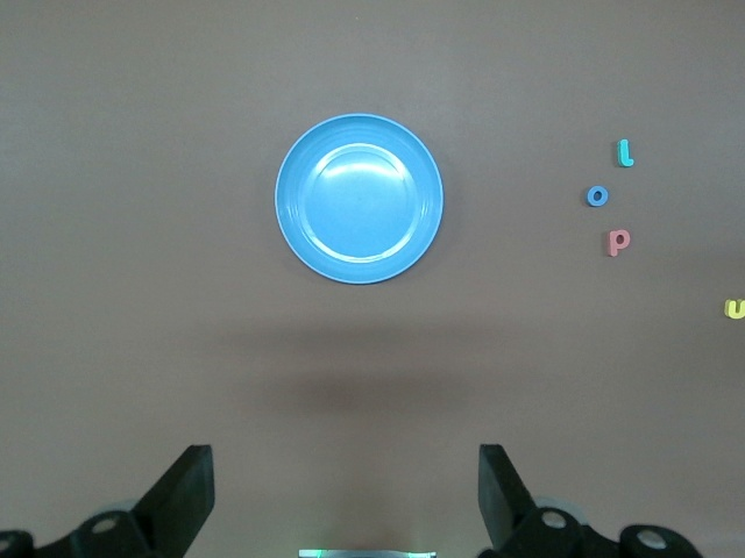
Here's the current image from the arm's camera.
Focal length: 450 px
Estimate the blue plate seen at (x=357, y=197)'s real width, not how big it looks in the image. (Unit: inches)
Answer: 7.8 inches
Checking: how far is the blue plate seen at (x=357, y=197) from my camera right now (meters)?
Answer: 0.546 meters
